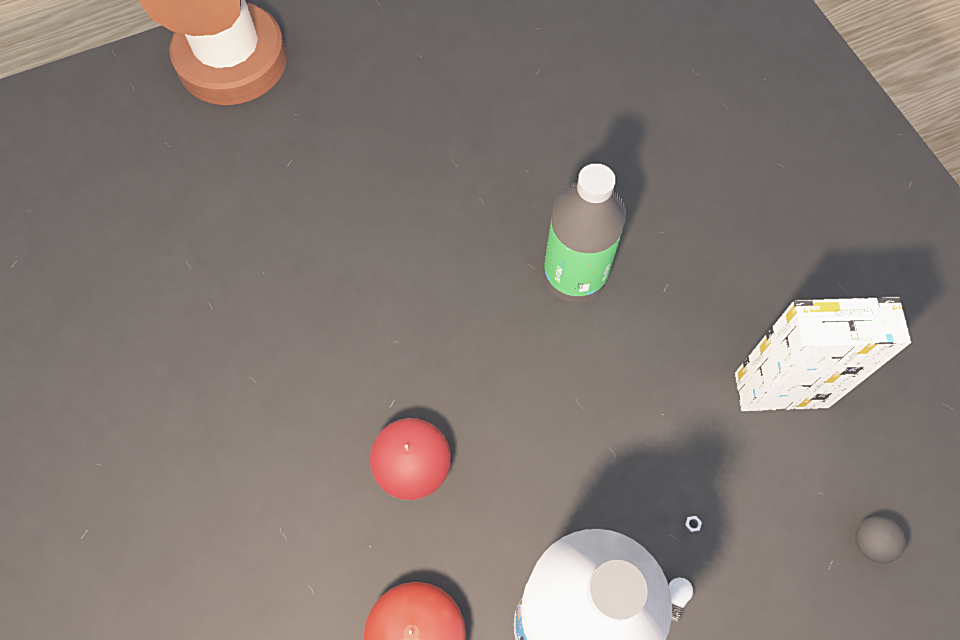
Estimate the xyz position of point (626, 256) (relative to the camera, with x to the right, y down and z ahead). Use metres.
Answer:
(0.150, -0.065, 0.869)

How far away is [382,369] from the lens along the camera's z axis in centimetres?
82.1

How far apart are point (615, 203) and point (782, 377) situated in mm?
204

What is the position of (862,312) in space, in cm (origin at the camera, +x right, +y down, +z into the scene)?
(29.7, -0.6, 65.8)

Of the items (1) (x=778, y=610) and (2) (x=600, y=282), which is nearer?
(1) (x=778, y=610)

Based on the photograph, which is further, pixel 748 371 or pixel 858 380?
pixel 748 371

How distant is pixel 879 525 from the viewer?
725 millimetres

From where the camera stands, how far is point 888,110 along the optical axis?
94.0 centimetres

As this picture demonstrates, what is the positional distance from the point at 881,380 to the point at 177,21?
77.0 centimetres

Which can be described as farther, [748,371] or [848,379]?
[748,371]

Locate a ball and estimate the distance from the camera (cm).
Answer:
(880, 539), 71.9 cm

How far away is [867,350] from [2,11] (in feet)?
6.387

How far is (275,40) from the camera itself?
36.83 inches

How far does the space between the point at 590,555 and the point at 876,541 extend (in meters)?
0.362

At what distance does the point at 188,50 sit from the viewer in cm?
93.0

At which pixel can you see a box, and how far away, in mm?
[821,352], 662 mm

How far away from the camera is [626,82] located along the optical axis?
37.62 inches

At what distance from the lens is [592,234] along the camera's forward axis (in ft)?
2.395

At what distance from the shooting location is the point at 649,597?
18.83 inches
